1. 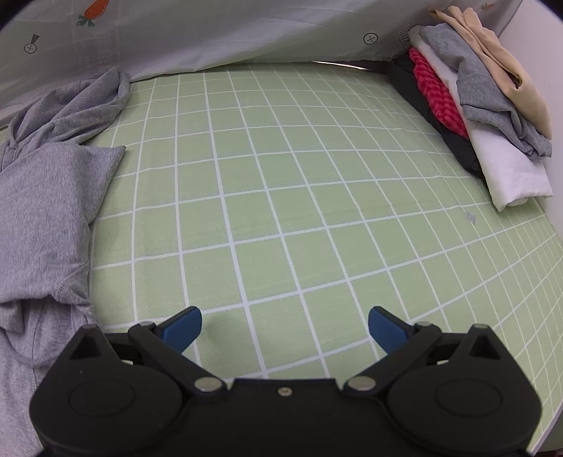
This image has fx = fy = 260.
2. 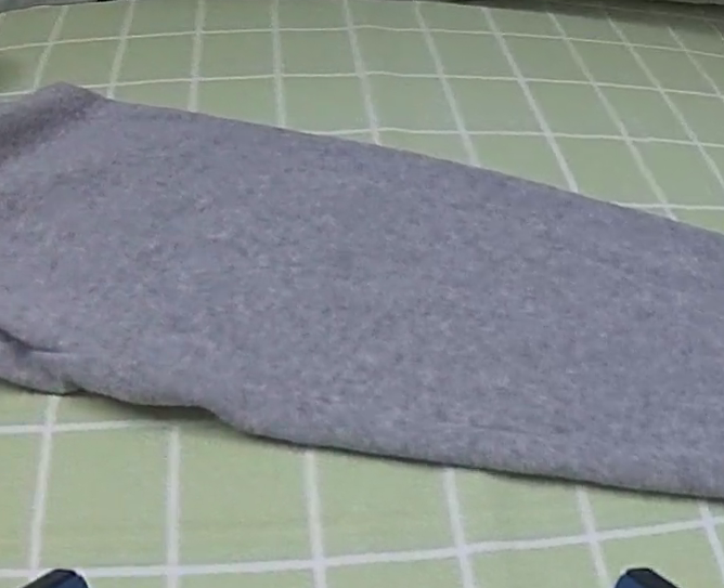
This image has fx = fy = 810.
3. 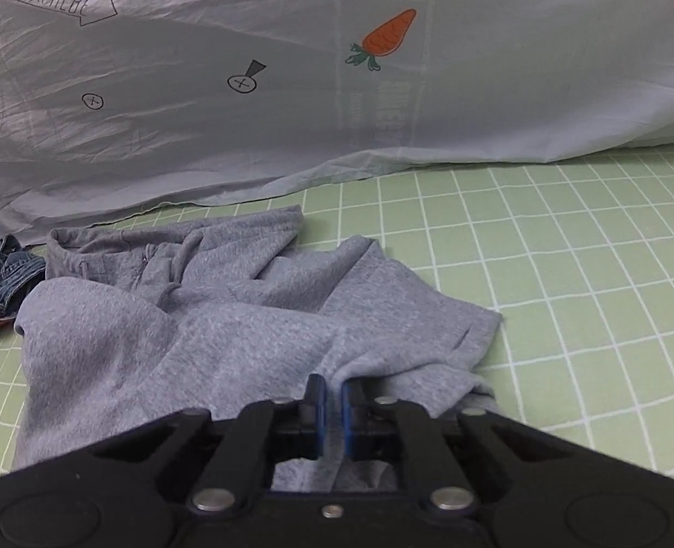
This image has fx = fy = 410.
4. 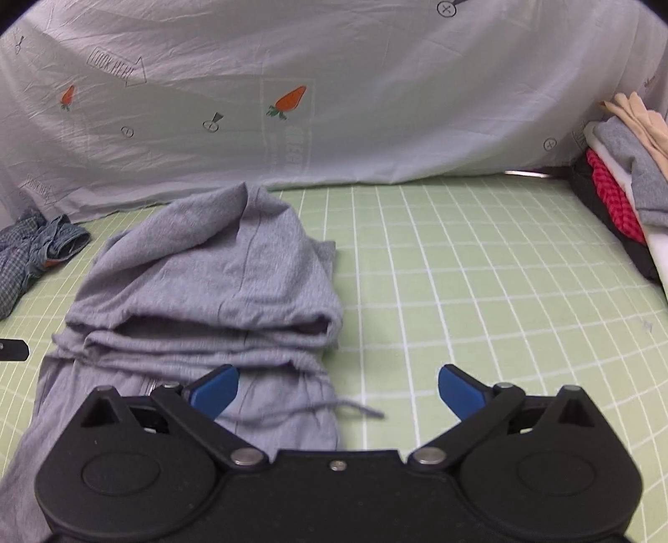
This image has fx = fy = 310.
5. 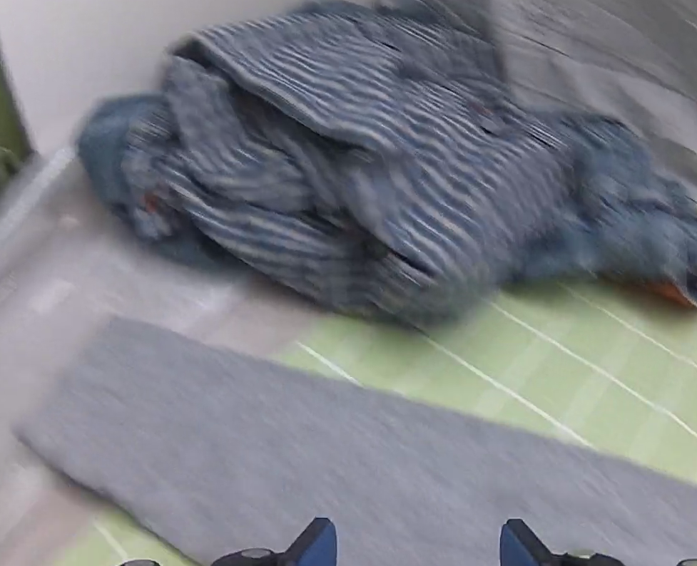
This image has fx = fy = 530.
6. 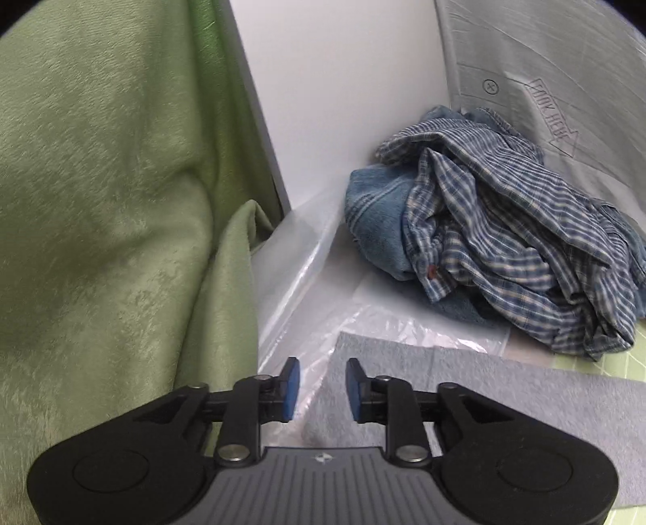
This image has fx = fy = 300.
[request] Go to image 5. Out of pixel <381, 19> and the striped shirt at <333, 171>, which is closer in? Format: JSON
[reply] {"result": "striped shirt at <333, 171>"}
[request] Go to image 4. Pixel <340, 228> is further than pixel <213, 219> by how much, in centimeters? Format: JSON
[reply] {"result_cm": 10.1}
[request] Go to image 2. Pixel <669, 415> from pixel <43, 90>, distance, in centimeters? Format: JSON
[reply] {"result_cm": 27.4}
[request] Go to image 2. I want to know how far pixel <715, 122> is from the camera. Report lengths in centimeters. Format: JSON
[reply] {"result_cm": 37.4}
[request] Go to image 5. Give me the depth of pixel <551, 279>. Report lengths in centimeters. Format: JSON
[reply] {"result_cm": 32.2}
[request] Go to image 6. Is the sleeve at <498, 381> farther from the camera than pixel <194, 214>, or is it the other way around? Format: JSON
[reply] {"result": "pixel <194, 214>"}
